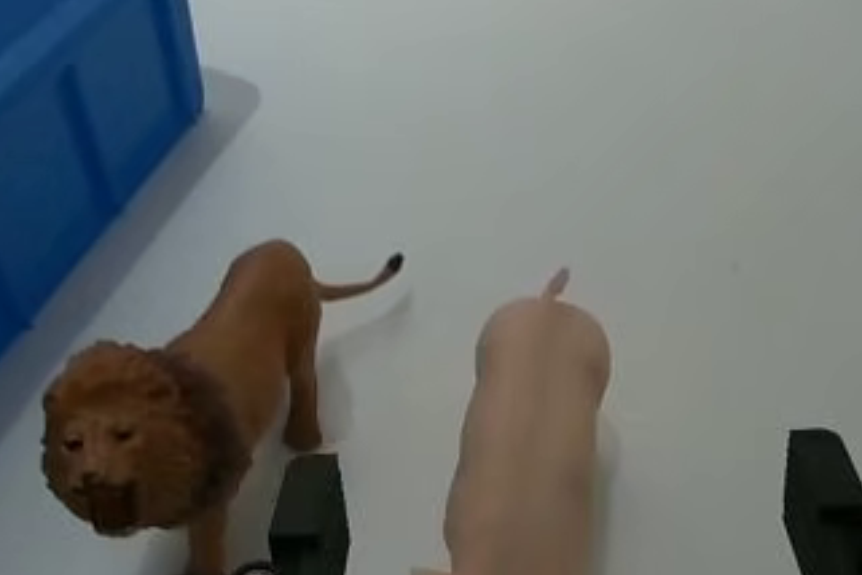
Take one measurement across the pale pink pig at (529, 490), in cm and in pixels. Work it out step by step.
True span ≈ 3.0 cm
Opposite edges: (453, 479), (596, 500)
Span in pixels = √((596 − 453)² + (500 − 479)²) = 145 px
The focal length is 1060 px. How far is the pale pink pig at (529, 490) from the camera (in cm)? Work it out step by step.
Distance from the camera = focal length × true span ÷ span in pixels = 1060 × 3.0 ÷ 145 = 21.9 cm
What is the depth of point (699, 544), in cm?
24.5
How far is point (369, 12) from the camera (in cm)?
40.8
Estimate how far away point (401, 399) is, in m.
0.271
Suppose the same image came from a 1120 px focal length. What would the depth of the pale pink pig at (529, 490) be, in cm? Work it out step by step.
Distance from the camera = focal length × true span ÷ span in pixels = 1120 × 3.0 ÷ 145 = 23.2 cm
